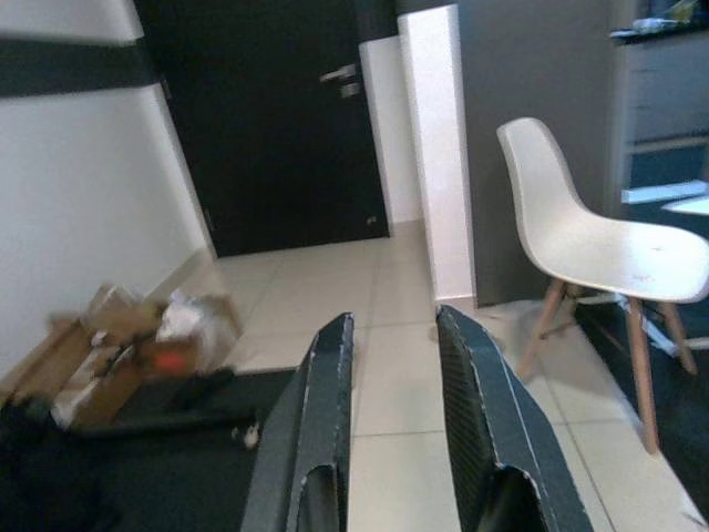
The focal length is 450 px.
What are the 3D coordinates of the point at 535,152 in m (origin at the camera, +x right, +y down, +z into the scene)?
(0.399, -0.248, 0.997)

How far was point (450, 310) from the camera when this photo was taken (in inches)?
4.44

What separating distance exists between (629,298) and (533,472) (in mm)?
991

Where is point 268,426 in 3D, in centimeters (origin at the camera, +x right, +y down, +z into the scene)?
(-1.4, 2.6, 7.3)

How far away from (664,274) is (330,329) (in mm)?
960

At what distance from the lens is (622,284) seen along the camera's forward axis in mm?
857

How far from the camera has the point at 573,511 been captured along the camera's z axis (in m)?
0.062

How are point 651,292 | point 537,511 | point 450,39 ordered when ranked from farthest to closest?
point 450,39 > point 651,292 > point 537,511

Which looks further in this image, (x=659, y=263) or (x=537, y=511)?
(x=659, y=263)

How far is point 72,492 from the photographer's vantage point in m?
0.945

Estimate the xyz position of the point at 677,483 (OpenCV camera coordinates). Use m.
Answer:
(0.607, 0.414, 0.845)

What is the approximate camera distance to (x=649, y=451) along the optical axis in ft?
2.963

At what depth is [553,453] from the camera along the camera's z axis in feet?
0.227

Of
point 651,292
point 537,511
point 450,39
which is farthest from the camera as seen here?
point 450,39

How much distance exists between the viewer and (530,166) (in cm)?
97.8

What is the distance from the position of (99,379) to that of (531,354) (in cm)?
116.6

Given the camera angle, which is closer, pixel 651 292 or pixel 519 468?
pixel 519 468

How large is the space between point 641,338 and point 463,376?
99.9cm

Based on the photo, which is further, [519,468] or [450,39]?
[450,39]

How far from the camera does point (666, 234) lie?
0.949 m

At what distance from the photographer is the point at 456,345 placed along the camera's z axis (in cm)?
8.8
